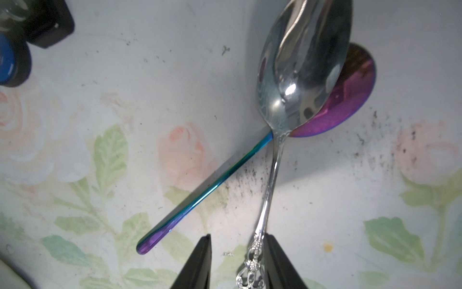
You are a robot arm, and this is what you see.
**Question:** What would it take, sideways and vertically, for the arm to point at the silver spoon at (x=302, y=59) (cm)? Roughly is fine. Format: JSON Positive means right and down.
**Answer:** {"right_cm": 3, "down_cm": -9}

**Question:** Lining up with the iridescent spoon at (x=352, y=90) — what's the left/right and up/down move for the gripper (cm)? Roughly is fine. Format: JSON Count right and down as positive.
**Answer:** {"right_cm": 6, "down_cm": -8}

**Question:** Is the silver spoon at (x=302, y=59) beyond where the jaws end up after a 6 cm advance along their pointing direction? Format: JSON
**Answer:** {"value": false}

